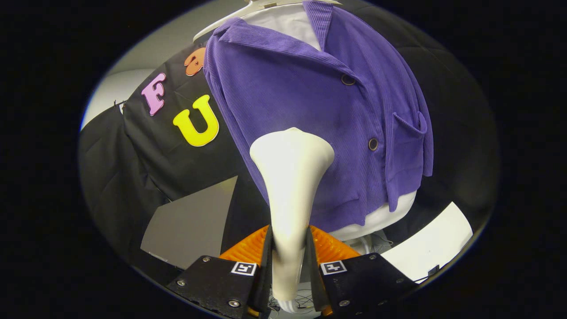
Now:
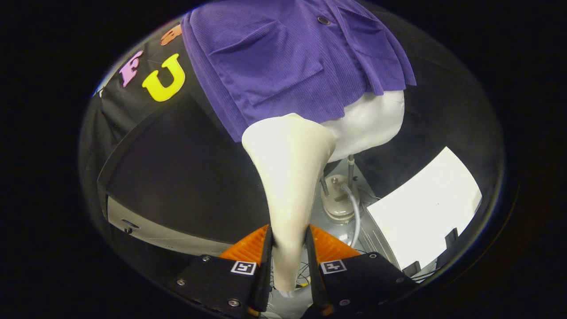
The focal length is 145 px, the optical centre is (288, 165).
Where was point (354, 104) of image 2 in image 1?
[375, 210]
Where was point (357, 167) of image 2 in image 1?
hidden
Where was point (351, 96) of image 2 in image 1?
[374, 208]
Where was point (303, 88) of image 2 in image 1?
[341, 207]
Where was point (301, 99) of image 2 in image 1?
[338, 213]
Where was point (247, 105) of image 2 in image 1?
hidden
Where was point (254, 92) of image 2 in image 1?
hidden
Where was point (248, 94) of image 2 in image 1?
hidden
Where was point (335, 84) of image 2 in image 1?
[365, 205]
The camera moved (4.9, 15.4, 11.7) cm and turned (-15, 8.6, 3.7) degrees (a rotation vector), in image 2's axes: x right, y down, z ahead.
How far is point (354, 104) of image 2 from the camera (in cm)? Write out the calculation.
In image 1: (375, 210)
Lens distortion: too large to triangulate
Depth by eye ≈ 22.1 cm
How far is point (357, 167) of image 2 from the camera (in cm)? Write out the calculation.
In image 1: hidden, so can't triangulate
Depth by eye ≈ 115.9 cm
